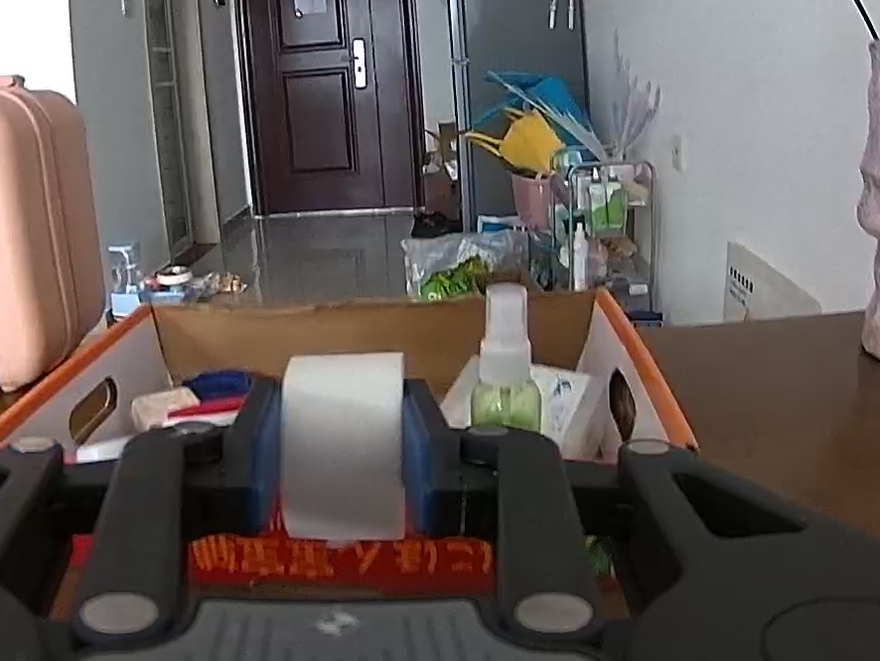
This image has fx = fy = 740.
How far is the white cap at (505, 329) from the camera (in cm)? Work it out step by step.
True span ≈ 4.3 cm
Opposite edges: (505, 282), (505, 384)
Apparent span = 384 - 282 = 102 px
Depth = focal length · true span / apparent span = 740 · 4.3 / 102 = 31.2 cm
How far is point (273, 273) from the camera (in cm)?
364.1
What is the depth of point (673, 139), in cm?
174.6
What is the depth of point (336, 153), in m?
4.810
